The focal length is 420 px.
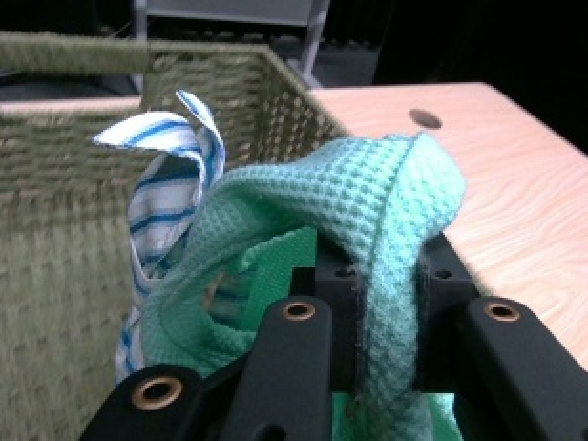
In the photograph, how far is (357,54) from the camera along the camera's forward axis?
2.411 meters

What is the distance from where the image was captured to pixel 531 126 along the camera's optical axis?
0.628 metres

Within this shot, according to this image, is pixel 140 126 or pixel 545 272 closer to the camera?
pixel 140 126

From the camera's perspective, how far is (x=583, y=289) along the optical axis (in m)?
0.381

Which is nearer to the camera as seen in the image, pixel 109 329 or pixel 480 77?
pixel 109 329

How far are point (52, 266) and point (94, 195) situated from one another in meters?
0.068

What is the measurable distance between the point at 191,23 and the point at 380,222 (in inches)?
85.66

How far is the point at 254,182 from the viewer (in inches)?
3.85

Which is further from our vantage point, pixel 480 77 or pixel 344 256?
pixel 480 77

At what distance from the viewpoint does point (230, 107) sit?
0.327 m

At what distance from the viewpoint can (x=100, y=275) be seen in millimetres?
279

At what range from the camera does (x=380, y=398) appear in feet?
0.268

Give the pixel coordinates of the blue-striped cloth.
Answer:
[167,182]

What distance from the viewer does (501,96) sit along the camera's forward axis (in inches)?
27.09

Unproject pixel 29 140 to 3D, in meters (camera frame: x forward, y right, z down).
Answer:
(0.284, -0.169, -0.052)

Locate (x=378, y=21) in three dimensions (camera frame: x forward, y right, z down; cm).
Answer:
(243.5, 51.2, -119.1)

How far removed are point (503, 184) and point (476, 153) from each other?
60 mm

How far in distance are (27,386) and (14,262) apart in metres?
0.084
